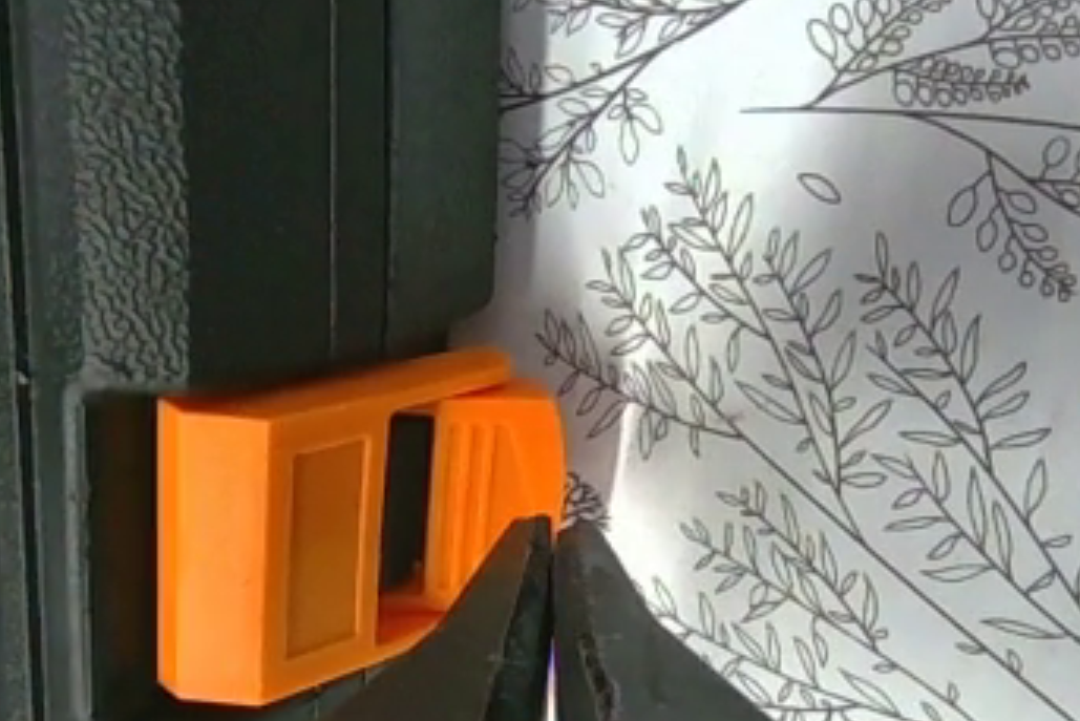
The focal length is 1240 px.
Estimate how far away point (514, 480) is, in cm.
15.5
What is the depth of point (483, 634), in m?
0.103
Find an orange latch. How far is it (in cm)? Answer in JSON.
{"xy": [272, 486], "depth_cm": 13.4}
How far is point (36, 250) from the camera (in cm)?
12.7
